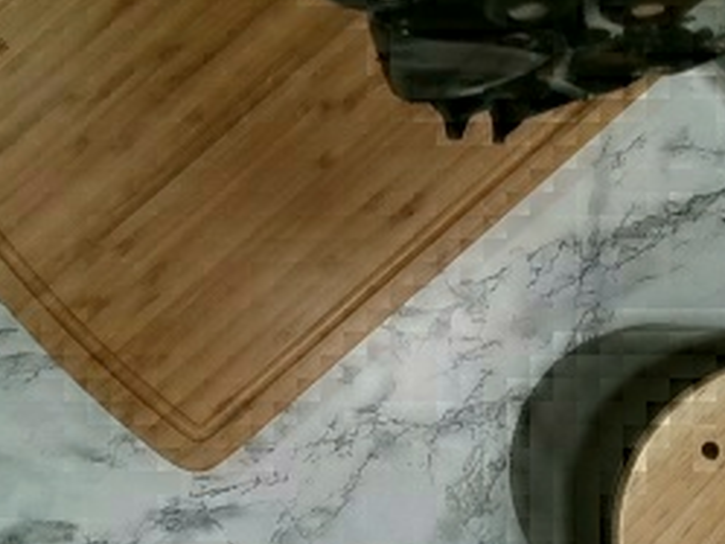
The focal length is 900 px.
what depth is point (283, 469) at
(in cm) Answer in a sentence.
It's 50.2 centimeters away.
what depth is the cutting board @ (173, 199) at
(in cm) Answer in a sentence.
It's 48.4 centimeters away.
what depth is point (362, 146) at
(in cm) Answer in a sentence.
It's 49.1 centimeters away.
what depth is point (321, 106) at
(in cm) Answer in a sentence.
It's 49.1 centimeters away.
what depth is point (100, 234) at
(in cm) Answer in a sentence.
It's 48.3 centimeters away.
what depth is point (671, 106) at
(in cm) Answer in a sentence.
It's 51.3 centimeters away.
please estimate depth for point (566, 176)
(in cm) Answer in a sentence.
That's 51.1 centimeters.
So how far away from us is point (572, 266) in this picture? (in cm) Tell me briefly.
50.8 centimeters.
